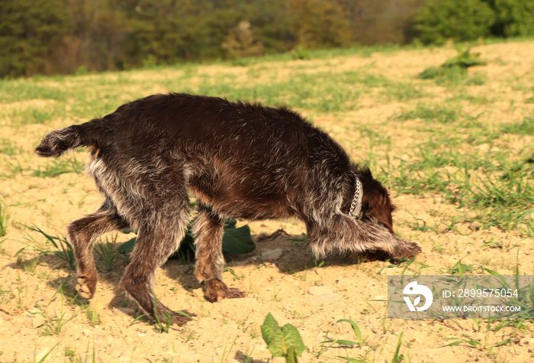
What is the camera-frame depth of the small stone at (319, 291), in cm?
400.8
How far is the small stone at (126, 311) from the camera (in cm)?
385.4
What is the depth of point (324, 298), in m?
3.84
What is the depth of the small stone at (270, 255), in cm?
482.0
